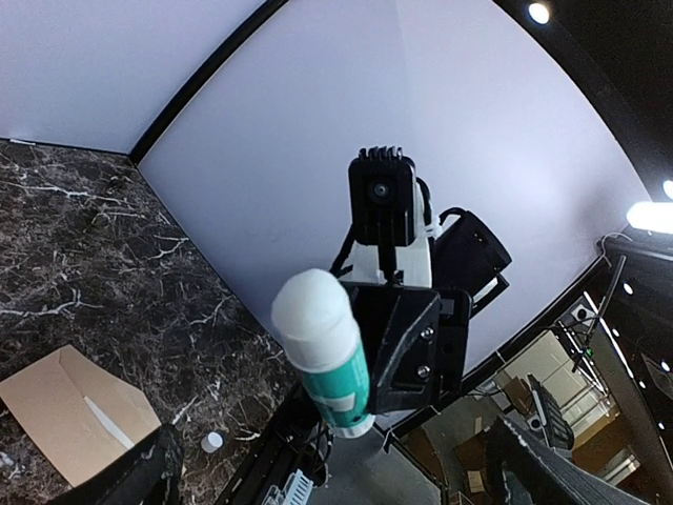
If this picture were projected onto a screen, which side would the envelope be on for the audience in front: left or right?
left

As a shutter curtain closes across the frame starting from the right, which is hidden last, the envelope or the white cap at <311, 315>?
the envelope

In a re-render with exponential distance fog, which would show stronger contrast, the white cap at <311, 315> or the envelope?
the white cap

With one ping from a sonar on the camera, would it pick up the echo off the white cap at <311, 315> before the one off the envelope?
yes

